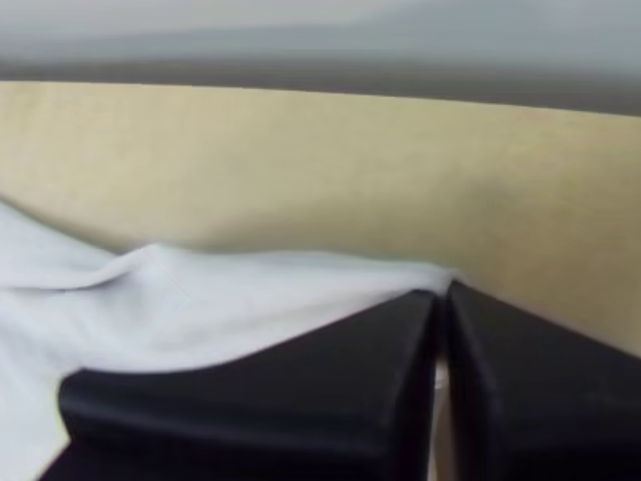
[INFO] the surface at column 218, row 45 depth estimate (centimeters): 32.1
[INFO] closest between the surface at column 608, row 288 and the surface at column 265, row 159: surface at column 608, row 288
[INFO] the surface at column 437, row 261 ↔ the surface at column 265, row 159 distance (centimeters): 8.8
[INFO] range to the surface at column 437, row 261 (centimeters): 20.1
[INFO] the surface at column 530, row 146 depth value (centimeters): 19.5
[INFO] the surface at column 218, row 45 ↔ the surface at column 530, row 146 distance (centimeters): 21.1
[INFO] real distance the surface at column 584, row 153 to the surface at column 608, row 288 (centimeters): 5.3
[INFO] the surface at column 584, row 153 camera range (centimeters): 18.7
